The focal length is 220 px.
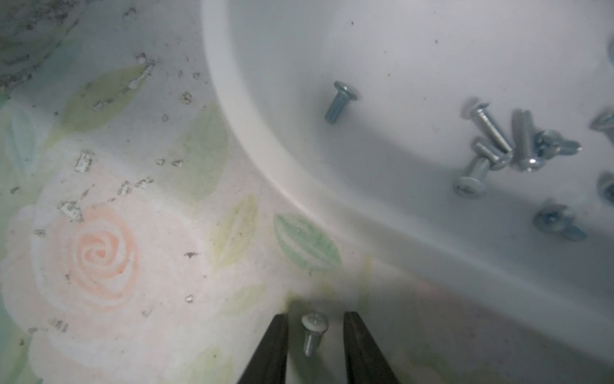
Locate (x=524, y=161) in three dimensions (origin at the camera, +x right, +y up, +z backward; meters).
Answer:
(0.093, 0.015, -0.093)

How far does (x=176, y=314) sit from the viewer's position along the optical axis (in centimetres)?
10.5

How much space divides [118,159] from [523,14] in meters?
0.206

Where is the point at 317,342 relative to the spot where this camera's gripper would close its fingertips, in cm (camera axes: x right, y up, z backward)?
(0.3, -1.0, -0.2)

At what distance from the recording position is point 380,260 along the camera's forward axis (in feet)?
0.320

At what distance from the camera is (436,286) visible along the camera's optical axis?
0.095m

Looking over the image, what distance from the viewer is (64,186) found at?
0.115 meters

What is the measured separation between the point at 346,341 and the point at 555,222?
99 mm

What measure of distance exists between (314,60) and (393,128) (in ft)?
0.162

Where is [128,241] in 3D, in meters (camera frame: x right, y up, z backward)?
(-0.092, -0.021, -0.110)

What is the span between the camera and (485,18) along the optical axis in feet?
0.325

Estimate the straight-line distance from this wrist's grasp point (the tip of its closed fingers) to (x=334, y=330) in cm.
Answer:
1.2

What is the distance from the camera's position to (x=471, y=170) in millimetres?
95

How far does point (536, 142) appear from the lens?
3.66 inches

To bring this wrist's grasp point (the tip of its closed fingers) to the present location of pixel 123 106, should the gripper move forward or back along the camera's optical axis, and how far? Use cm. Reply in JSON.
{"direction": "forward", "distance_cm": 2.1}

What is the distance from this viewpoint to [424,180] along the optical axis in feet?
0.316

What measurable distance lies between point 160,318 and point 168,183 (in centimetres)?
6.2

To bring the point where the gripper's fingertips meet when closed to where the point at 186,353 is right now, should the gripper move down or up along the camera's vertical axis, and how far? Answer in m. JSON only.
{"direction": "down", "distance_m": 0.018}

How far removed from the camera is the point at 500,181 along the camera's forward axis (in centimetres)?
9.3

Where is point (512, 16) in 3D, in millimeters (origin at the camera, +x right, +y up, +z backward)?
(92, 77, -98)

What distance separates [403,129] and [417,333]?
8.5cm

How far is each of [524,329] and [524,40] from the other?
11.8cm
